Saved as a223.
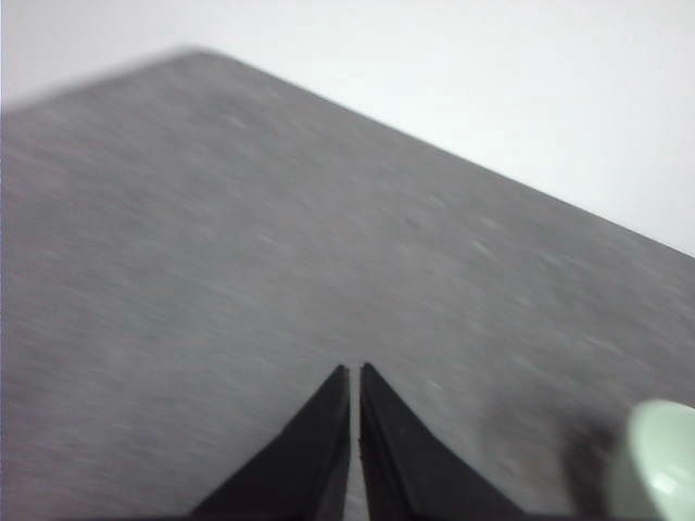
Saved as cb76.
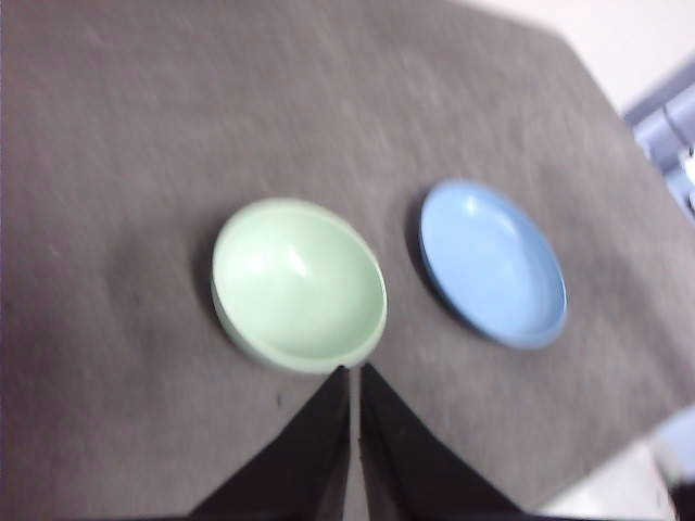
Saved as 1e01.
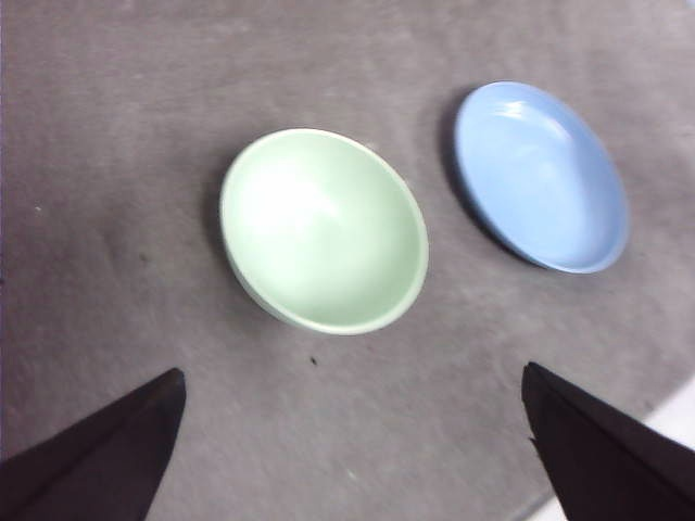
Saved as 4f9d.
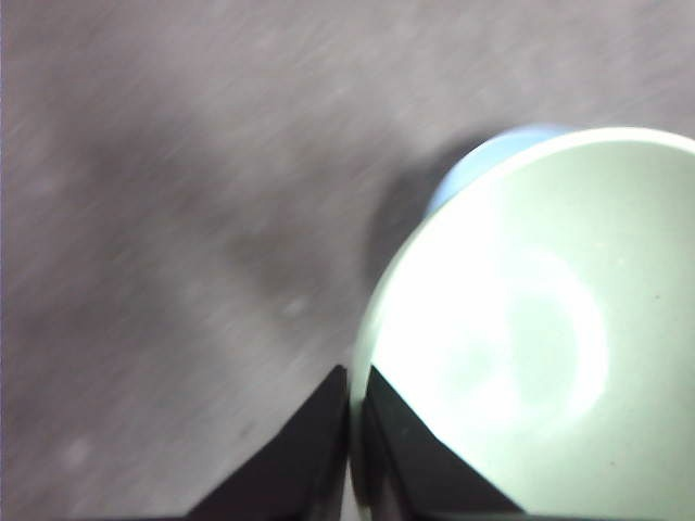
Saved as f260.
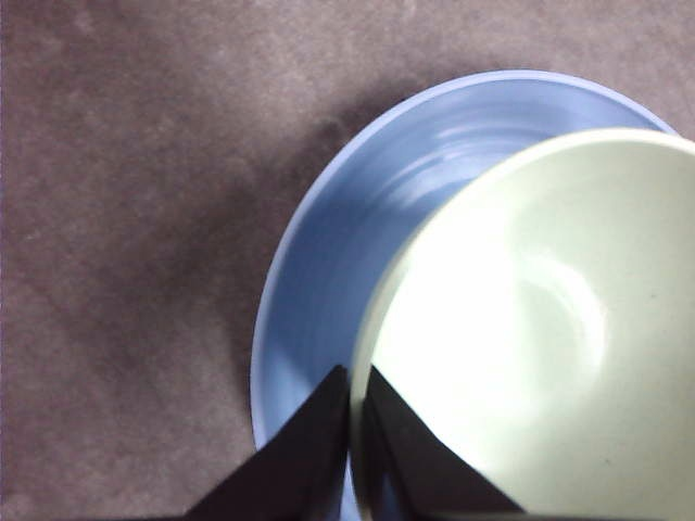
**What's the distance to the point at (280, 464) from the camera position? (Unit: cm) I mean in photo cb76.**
The camera depth at the point at (280, 464) is 7.8 cm.

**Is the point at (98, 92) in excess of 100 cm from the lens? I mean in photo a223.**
no

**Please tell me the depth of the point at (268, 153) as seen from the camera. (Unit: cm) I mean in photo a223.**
The depth of the point at (268, 153) is 48.4 cm.

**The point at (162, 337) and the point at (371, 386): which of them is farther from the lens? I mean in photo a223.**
Ranking the point at (162, 337) and the point at (371, 386) by depth, the farther comes out as the point at (162, 337).

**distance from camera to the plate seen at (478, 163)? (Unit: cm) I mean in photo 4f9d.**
The depth of the plate seen at (478, 163) is 31.8 cm.

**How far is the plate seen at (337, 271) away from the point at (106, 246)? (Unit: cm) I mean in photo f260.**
The direct distance between the plate seen at (337, 271) and the point at (106, 246) works out to 7.2 cm.

